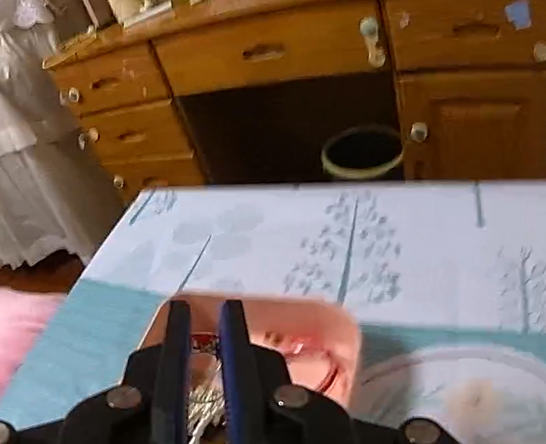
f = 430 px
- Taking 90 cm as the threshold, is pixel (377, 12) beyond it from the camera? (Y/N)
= N
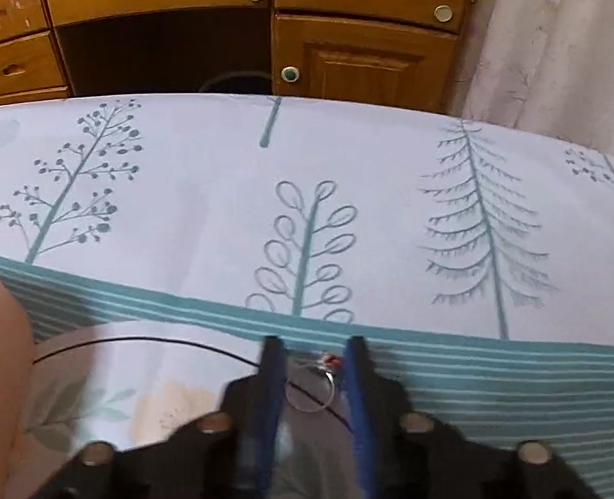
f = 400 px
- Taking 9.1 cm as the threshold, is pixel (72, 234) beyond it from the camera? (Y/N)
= Y
